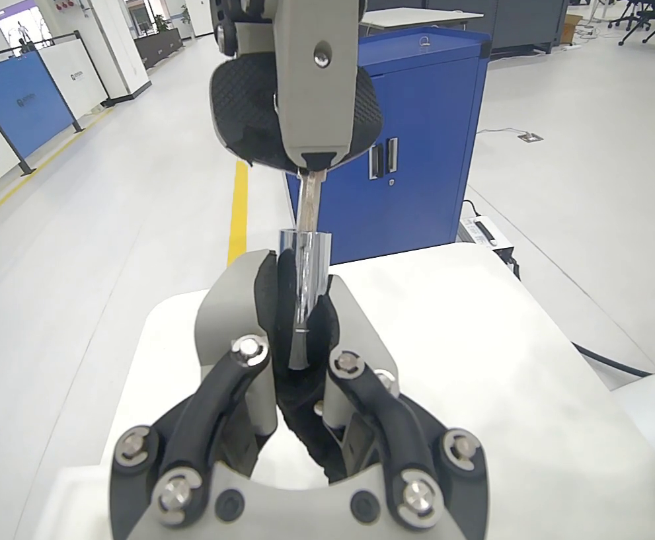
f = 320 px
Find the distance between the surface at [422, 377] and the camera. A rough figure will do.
The camera is separated from the surface at [422, 377] by 39 cm.
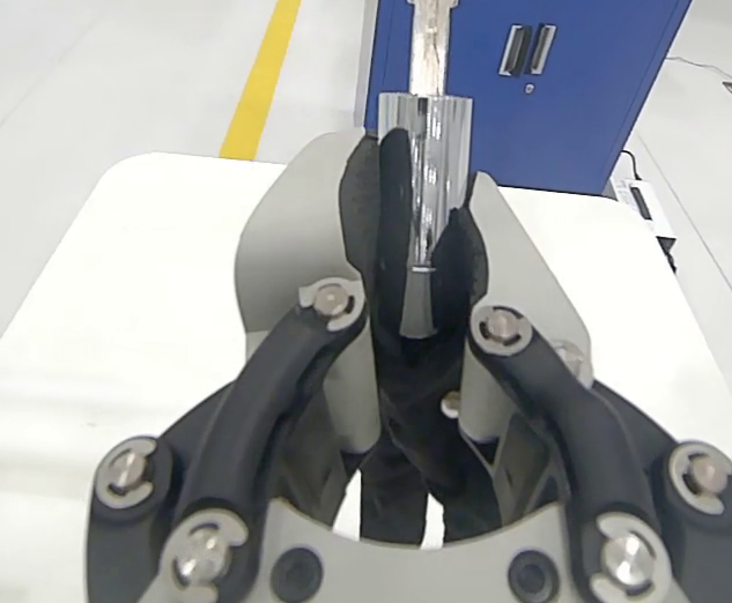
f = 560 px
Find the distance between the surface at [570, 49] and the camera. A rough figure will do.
The camera is separated from the surface at [570, 49] by 102 cm.
